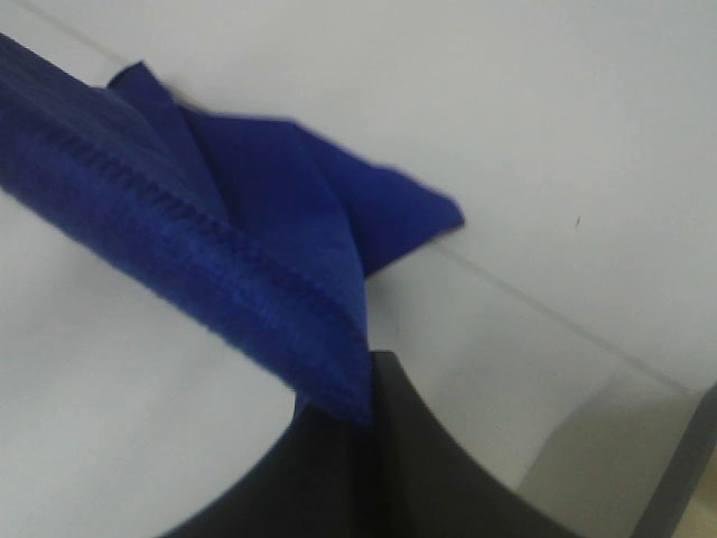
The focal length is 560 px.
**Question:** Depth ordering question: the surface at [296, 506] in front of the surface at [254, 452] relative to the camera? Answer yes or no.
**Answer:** Yes.

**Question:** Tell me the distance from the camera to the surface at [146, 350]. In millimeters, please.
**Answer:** Approximately 426 millimetres.

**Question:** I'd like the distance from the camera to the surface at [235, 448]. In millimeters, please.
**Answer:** Approximately 411 millimetres.

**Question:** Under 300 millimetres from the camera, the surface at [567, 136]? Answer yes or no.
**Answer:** No.

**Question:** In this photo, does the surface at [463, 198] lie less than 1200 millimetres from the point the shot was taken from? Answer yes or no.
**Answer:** Yes.

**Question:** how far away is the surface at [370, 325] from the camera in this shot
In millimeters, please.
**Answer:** Approximately 450 millimetres.

